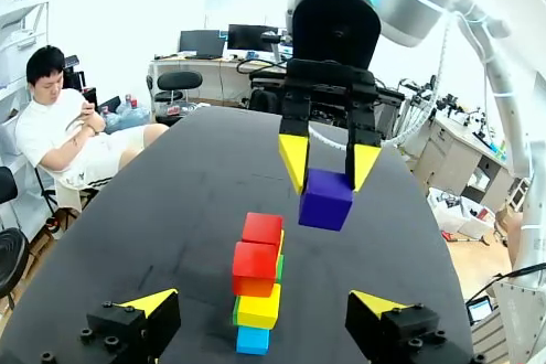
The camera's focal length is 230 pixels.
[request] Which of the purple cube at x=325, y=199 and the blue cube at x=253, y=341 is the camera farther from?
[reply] The blue cube.
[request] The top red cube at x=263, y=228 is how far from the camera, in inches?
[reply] 7.3 inches.
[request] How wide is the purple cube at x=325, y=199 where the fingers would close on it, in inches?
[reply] 1.3 inches.
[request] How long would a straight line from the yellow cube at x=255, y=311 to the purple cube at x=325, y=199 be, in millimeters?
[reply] 97 millimeters.
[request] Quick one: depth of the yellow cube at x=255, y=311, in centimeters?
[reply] 16.3 centimeters.
